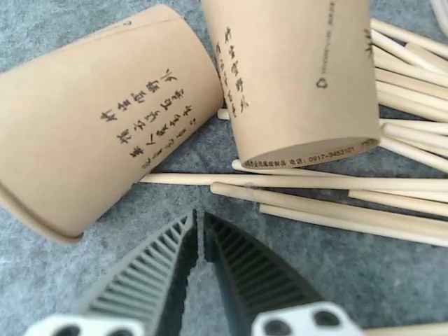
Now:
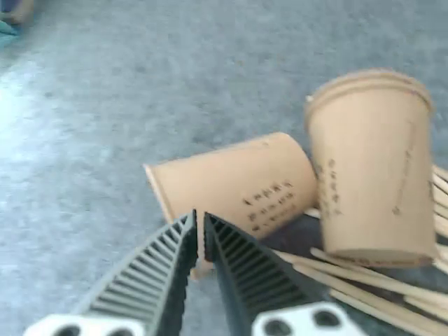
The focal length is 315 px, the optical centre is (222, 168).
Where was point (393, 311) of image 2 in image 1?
[336, 212]
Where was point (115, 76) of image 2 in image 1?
out of view
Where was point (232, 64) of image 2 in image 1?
out of view
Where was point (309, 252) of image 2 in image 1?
[230, 167]
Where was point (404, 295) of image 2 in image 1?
[347, 190]
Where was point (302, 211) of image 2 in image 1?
[207, 116]
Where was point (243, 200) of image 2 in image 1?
[103, 115]
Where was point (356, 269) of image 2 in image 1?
[288, 173]
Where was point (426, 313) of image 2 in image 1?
[375, 205]
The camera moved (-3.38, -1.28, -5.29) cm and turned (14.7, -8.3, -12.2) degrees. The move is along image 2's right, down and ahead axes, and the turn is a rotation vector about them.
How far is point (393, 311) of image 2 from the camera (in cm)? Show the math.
Match in image 1: (336, 212)
Lens distortion: small
Without the rotation = (336, 212) rotated by (-14.7, 8.3, 12.2) degrees = (380, 338)
Shift in y = 338 - 311 = 27 px
Pixels from centre = 338 - 168 = 170 px
Depth = (focal length * move down - pixels from centre * move ahead) / shift = (315 * (-1.28) - 170 * (-5.29)) / 27 = (-403.2 - (-899.3)) / 27 = 496.1 / 27 = 18.4 cm
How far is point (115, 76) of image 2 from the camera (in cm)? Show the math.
Match in image 1: out of view, so can't triangulate
Estimated depth: about 31.4 cm
